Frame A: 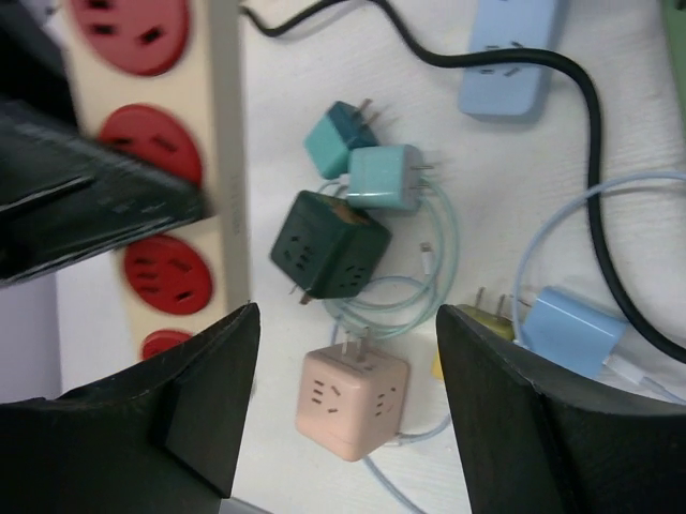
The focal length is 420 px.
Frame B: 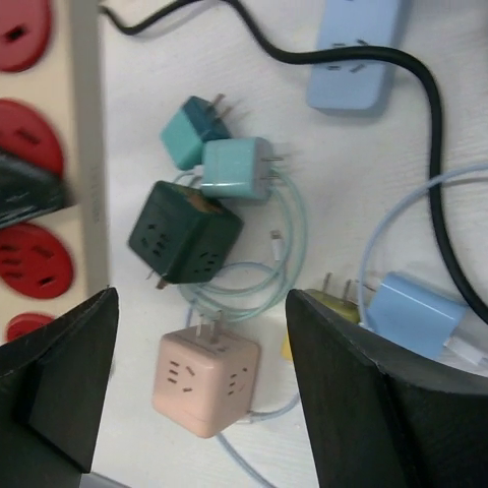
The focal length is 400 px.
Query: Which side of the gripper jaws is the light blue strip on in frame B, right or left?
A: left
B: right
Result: B
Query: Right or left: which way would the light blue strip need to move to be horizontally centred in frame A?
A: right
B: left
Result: B
